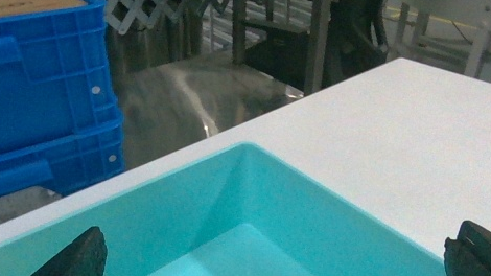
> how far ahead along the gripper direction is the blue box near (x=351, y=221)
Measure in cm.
Still 18.2 cm.
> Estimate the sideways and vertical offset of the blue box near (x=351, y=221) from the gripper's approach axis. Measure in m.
It's 0.078 m to the right and 0.161 m down in the gripper's frame.
